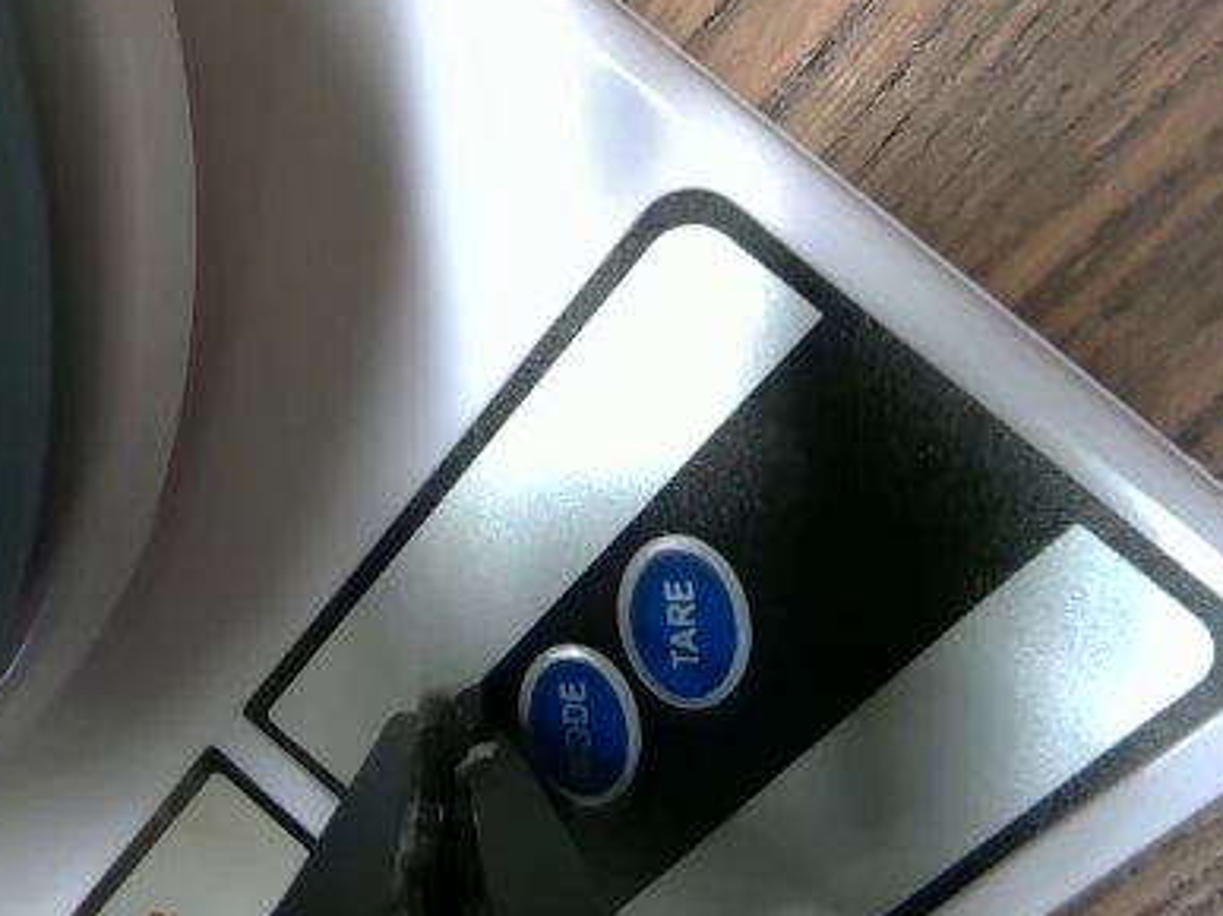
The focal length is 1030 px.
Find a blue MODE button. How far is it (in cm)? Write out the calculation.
Location: (573, 724)
Edge pixels: (523, 724), (639, 724)
Apparent size = 639 - 523 = 116 px
Actual size ≈ 1.1 cm
Distance = focal length · actual size / apparent size = 1030 · 1.1 / 116 = 9.8 cm
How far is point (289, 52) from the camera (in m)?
0.089
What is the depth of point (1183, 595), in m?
0.074
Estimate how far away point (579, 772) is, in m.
0.093
